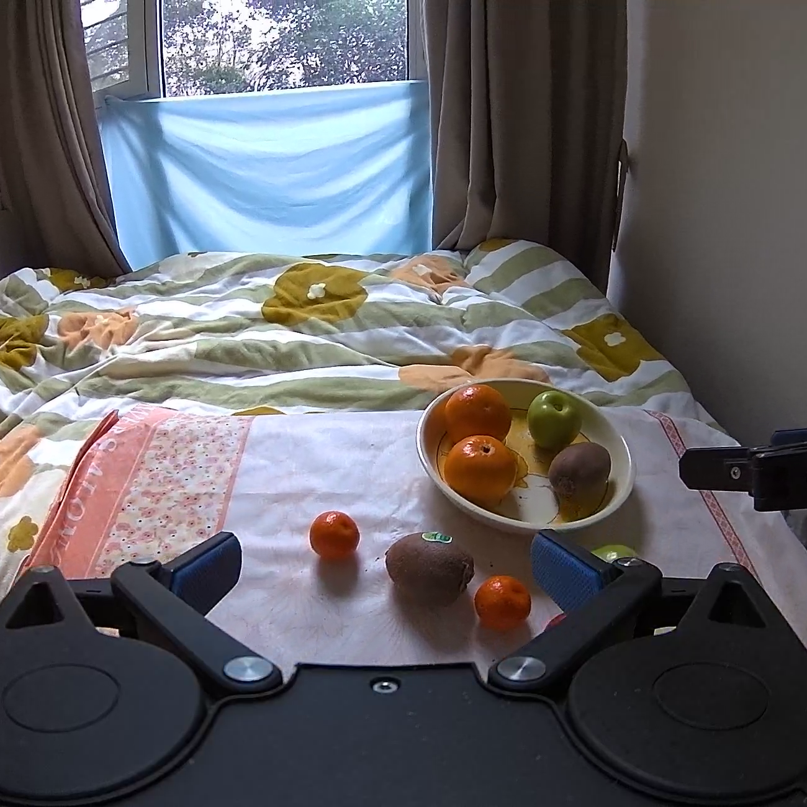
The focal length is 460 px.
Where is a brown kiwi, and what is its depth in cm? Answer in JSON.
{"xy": [428, 567], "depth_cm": 29.7}
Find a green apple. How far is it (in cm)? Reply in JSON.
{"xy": [552, 416], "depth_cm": 40.4}
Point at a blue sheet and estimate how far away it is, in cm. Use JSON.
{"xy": [318, 169], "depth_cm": 139.7}
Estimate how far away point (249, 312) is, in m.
1.050
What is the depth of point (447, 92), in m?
1.051
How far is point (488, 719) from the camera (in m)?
0.052
